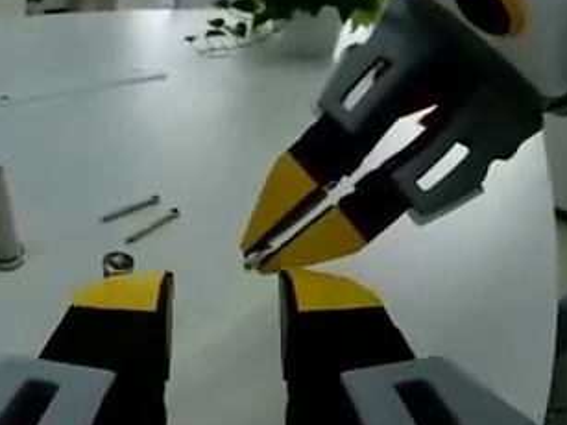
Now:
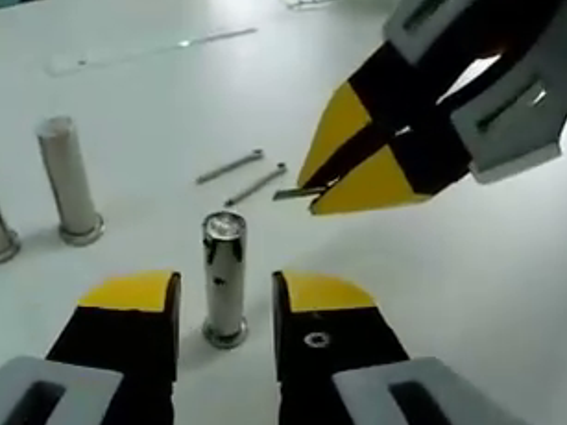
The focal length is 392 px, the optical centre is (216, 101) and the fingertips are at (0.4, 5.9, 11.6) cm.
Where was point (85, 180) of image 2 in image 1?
[11, 213]
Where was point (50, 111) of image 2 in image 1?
out of view
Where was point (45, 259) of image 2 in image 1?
out of view
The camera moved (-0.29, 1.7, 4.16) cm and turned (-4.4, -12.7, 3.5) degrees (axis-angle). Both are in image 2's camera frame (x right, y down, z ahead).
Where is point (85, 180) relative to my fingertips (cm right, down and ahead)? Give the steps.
In image 1: (11, 213)
Lens distortion: too large to triangulate
Depth ≈ 18.3 cm
Right of the camera ≈ -6.4 cm
Down from the camera ≈ 3.9 cm
From the fingertips = (right, down, depth) − fingertips = (-6.4, 3.9, 18.3) − (0.4, 5.9, 11.6) = (-6.8, -2.0, 6.7) cm
Between the fingers? no
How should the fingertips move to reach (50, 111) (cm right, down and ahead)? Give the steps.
In image 1: out of view, so can't triangulate
Depth ≈ 32.6 cm
Right of the camera ≈ -14.7 cm
Down from the camera ≈ 0.9 cm
From the fingertips = (right, down, depth) − fingertips = (-14.7, 0.9, 32.6) − (0.4, 5.9, 11.6) = (-15.1, -5.0, 21.0) cm
Between the fingers? no
